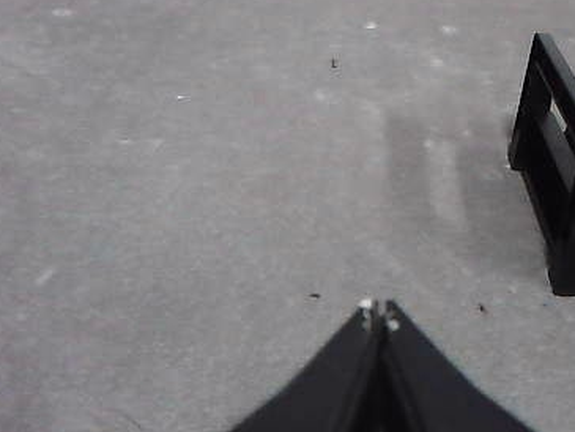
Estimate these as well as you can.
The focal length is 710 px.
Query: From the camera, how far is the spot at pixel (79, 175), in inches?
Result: 15.2 inches
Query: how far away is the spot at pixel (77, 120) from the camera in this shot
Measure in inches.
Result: 17.1 inches
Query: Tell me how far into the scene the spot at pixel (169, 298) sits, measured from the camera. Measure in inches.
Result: 12.2 inches
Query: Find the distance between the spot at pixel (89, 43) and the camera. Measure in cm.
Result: 52.6 centimeters
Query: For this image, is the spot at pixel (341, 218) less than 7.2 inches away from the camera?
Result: No
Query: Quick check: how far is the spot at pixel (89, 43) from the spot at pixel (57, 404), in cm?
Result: 32.4 centimeters
